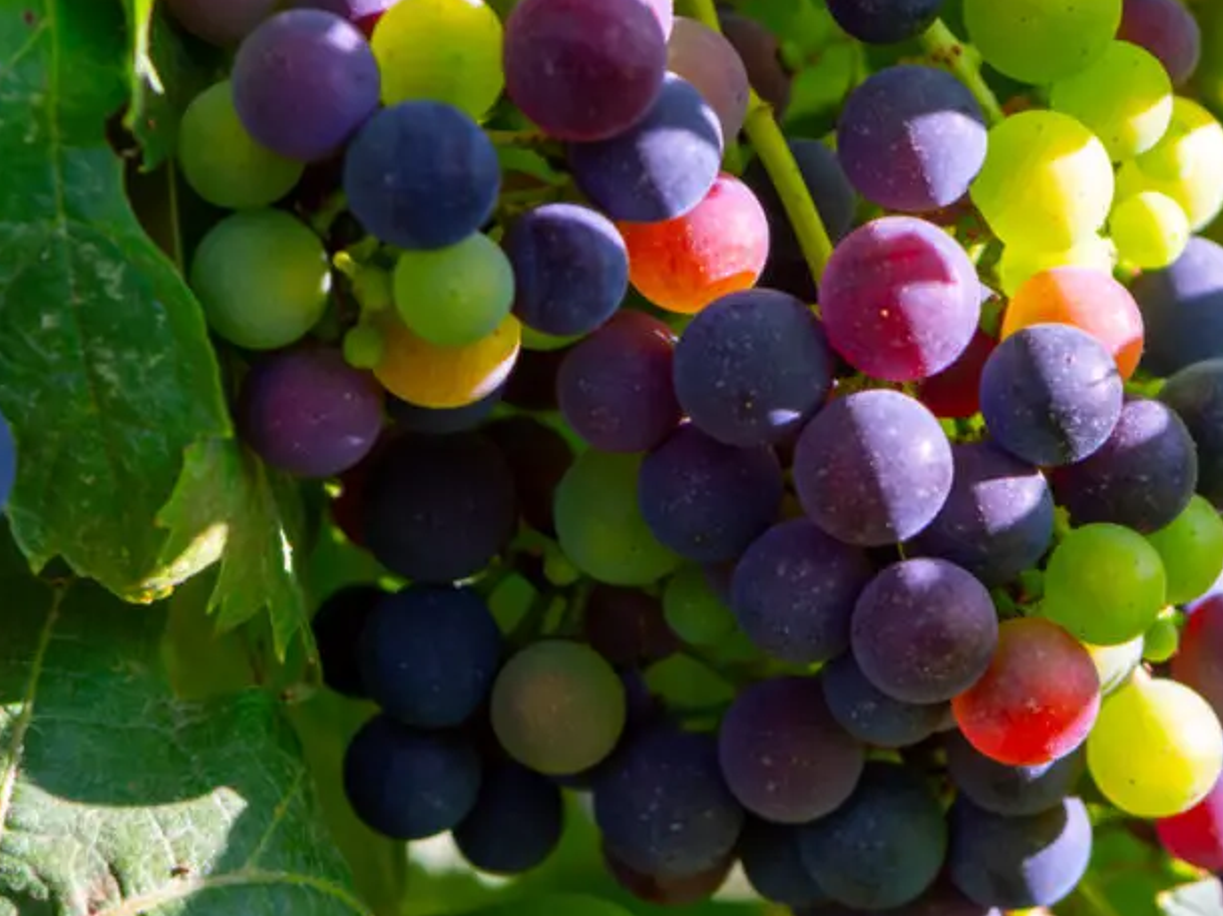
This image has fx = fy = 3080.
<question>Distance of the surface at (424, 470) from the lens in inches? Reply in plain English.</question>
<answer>The range from the camera to the surface at (424, 470) is 12.3 inches.</answer>
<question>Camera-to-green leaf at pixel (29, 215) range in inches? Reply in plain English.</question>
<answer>The estimated depth of the green leaf at pixel (29, 215) from the camera is 11.4 inches.</answer>
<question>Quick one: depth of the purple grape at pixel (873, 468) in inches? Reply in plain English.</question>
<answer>In camera coordinates, the purple grape at pixel (873, 468) has a depth of 11.2 inches.</answer>
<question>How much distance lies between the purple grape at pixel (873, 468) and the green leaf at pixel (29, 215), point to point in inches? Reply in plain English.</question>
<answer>The distance from the purple grape at pixel (873, 468) to the green leaf at pixel (29, 215) is 3.2 inches.</answer>
